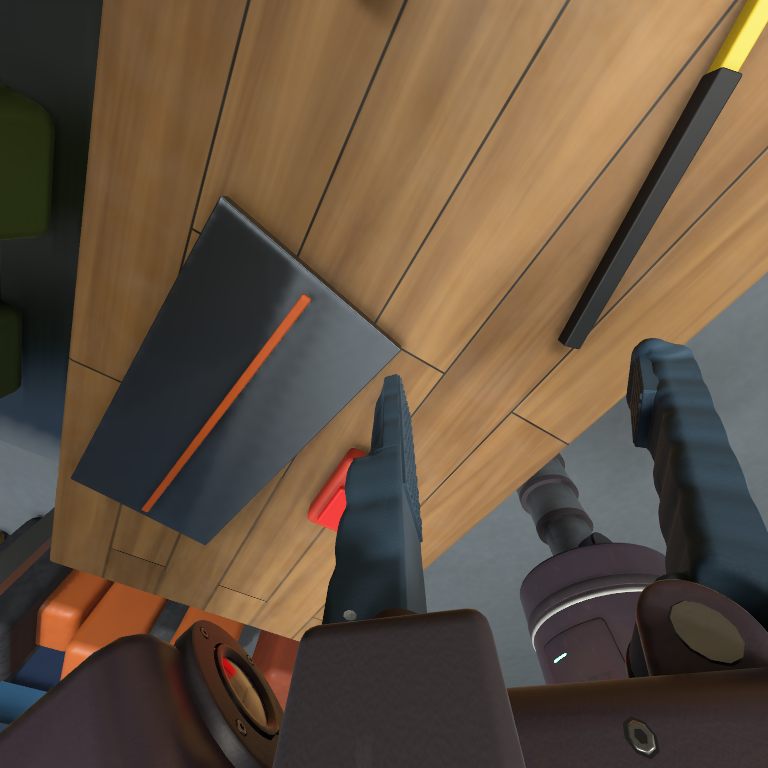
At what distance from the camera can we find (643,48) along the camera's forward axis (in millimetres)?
236

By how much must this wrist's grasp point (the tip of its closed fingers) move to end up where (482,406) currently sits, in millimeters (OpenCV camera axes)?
(106, 19, 189)

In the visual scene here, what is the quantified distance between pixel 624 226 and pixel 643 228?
14 mm

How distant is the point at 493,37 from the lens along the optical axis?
23.7cm

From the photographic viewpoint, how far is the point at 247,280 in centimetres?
31.8

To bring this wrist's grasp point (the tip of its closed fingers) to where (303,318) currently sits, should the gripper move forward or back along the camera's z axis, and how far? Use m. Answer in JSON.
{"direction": "forward", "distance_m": 0.131}

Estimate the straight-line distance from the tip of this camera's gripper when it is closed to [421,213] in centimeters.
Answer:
19.0

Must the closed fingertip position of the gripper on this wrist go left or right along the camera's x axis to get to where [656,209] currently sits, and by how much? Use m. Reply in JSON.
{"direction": "right", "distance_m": 0.215}

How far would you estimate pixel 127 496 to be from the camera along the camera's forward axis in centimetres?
48.3

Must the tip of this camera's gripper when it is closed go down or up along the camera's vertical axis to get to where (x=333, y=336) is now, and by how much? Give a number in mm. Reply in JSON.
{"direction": "up", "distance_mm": 59}

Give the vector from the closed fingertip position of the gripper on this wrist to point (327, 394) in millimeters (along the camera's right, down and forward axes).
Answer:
(-81, 4, 175)

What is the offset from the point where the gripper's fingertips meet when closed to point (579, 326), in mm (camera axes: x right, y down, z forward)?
(181, -66, 117)

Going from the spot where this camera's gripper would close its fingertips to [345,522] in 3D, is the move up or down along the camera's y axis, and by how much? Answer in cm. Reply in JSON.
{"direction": "down", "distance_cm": 3.7}

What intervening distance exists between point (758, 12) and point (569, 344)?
0.25 meters

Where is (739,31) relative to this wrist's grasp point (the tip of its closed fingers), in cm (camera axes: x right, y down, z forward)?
(23.2, -25.2, 1.8)

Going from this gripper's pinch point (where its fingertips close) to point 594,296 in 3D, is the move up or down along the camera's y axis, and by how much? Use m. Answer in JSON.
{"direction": "up", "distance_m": 0.092}

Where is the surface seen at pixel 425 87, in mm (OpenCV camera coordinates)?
(33, -234, 252)

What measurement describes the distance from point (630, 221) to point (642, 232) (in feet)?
0.05

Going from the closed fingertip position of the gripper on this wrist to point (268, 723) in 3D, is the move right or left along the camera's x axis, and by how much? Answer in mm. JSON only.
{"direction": "left", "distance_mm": 42}

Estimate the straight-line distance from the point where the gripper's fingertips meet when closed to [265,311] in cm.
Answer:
20.7
